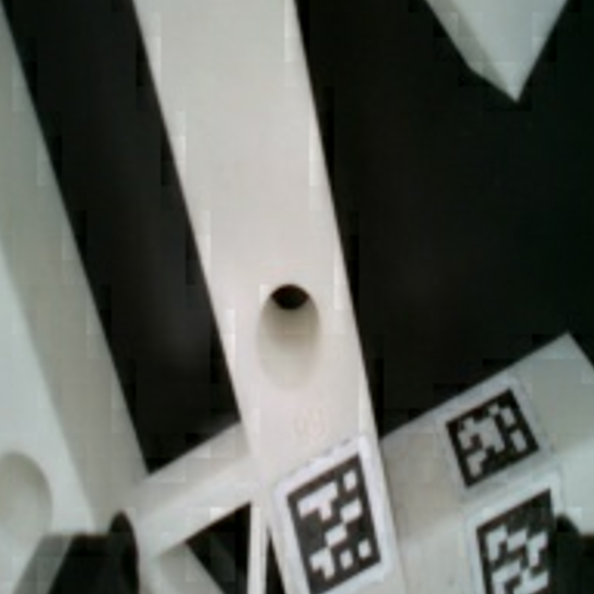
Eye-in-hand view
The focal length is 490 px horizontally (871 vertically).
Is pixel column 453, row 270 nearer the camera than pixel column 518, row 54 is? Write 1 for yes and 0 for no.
0

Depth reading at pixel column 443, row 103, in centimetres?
13.3

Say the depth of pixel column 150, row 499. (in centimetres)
13.6

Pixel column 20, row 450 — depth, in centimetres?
11.9

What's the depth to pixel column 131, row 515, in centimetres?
13.5

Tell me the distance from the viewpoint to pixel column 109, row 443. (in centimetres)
13.6

